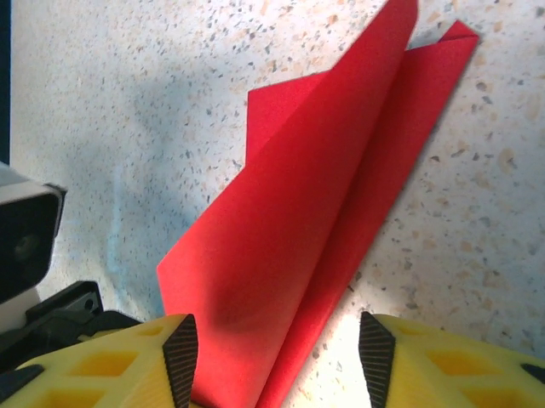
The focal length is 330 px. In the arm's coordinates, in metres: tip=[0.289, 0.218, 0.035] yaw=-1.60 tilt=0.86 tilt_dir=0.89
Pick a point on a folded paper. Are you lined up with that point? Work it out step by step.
Folded paper: at (315, 220)
Spot straight below the gripper: (294, 324)
Error right in the image ≈ 0.011 m
Error up in the image ≈ 0.031 m
Image right, in the arm's axes = (cos(yaw), sin(yaw)) = (cos(-1.60), sin(-1.60)) = (-0.029, -1.000)
Image up, in the arm's axes = (-sin(yaw), cos(yaw)) = (1.000, -0.029)
Move = error right × image right + error up × image up = 0.011 × (-0.029, -1.000) + 0.031 × (1.000, -0.029) = (0.031, -0.012) m
Goal = tip + move = (0.289, 0.218) + (0.031, -0.012) = (0.320, 0.206) m
Distance to move = √(0.031² + (-0.012)²) = 0.033 m
Lined up (within 0.02 m)? 0.033 ≥ 0.02, so no
